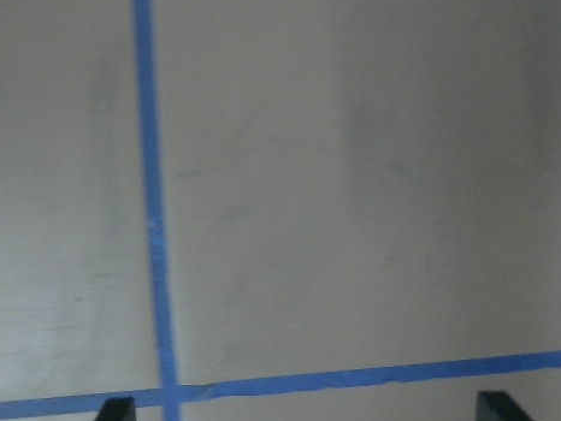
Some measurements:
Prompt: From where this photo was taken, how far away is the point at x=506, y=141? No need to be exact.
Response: Around 12 inches.

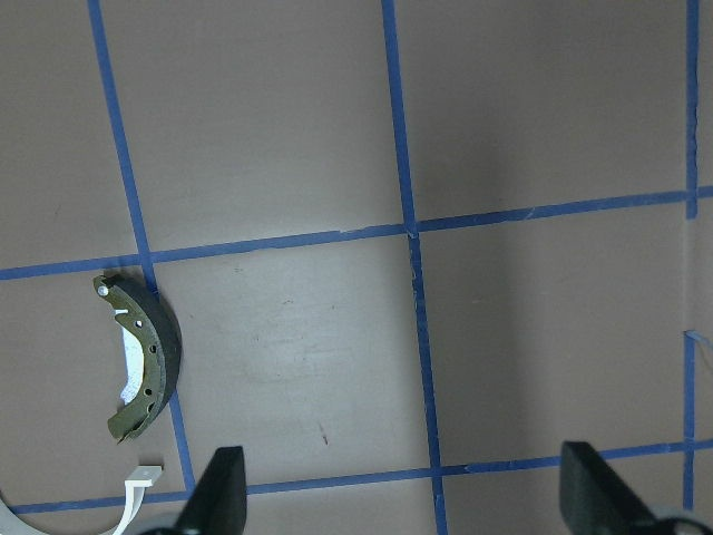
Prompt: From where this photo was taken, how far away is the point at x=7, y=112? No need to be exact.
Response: Around 17 inches.

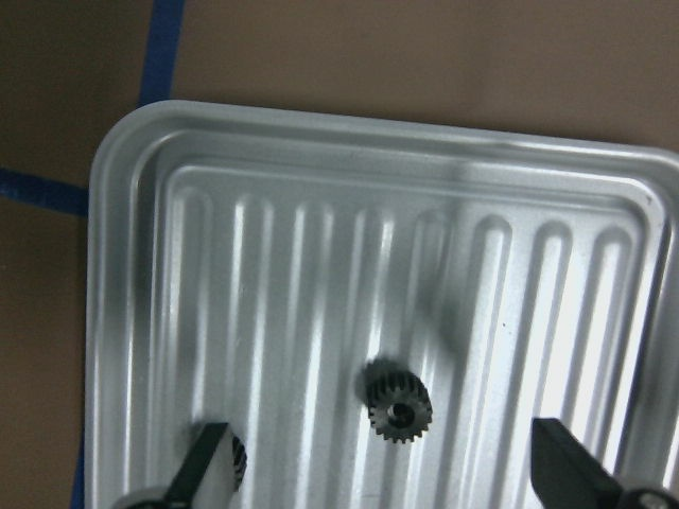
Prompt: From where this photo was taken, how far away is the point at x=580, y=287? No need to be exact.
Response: Around 7 inches.

